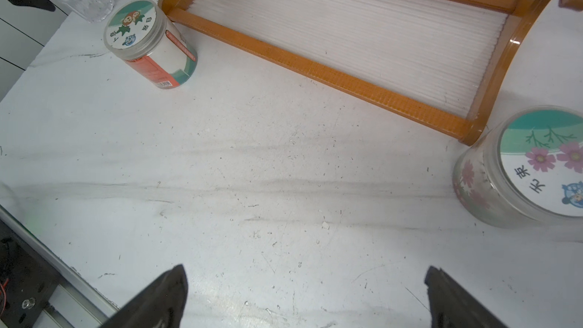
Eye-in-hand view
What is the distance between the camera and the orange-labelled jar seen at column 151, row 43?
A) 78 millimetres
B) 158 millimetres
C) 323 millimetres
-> C) 323 millimetres
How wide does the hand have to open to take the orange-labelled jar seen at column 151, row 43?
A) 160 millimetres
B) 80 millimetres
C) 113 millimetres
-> B) 80 millimetres
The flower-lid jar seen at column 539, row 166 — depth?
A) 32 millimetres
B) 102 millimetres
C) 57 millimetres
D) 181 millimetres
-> D) 181 millimetres
